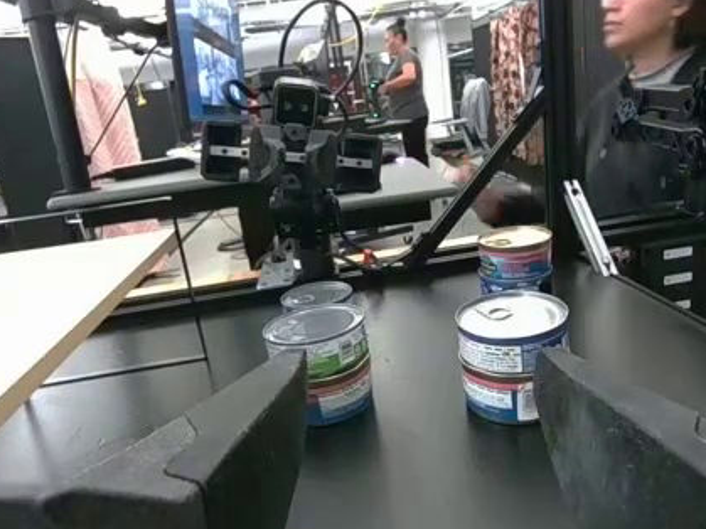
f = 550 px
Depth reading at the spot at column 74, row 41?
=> 1.082 metres.
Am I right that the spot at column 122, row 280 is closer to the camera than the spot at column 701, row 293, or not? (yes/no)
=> Yes.
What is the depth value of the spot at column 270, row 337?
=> 0.433 metres.
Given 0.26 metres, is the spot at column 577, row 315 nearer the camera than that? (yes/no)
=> No.
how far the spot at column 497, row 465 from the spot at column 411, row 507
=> 0.066 metres.
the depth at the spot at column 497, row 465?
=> 0.349 metres.
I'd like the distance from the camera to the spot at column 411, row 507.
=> 0.324 metres.
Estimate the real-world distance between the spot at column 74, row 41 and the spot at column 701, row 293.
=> 1.211 metres.
